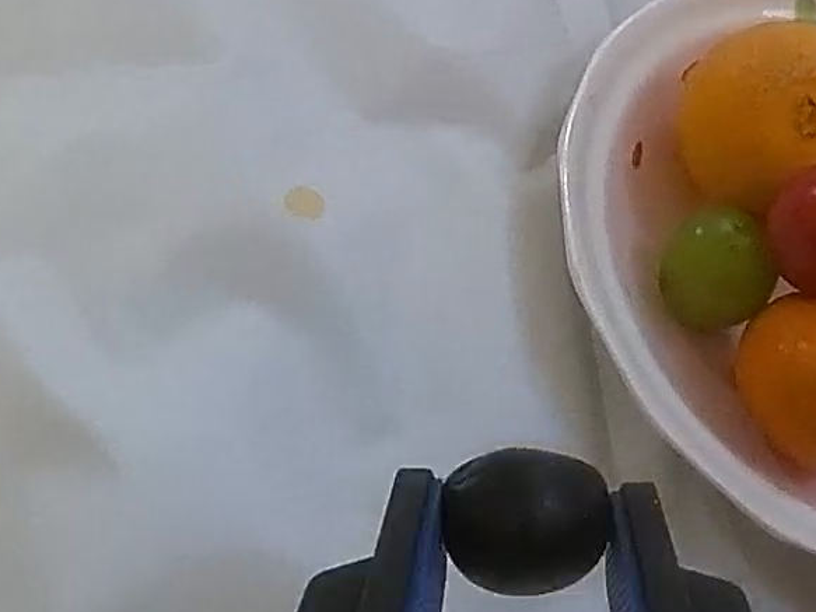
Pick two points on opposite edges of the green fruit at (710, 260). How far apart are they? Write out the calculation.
Physical size ≈ 3.0 cm
Edges: (694, 212), (732, 326)
Size in pixels = √((732 - 694)² + (326 - 212)²) = 120 px
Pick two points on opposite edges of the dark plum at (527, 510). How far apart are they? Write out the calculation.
Physical size ≈ 2.0 cm
Edges: (527, 448), (527, 597)
Size in pixels = 597 - 448 = 149 px
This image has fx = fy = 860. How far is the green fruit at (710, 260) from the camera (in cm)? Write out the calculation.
Depth = focal length × physical size / size in pixels = 860 × 3.0 / 120 = 21.5 cm
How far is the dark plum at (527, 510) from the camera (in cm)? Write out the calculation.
Depth = focal length × physical size / size in pixels = 860 × 2.0 / 149 = 11.5 cm
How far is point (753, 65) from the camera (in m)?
0.21
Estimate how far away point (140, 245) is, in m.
0.19
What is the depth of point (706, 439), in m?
0.19
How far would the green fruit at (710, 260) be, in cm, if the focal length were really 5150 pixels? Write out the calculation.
Depth = focal length × physical size / size in pixels = 5150 × 3.0 / 120 = 128.8 cm
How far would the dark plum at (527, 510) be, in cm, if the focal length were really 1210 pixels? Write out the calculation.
Depth = focal length × physical size / size in pixels = 1210 × 2.0 / 149 = 16.2 cm
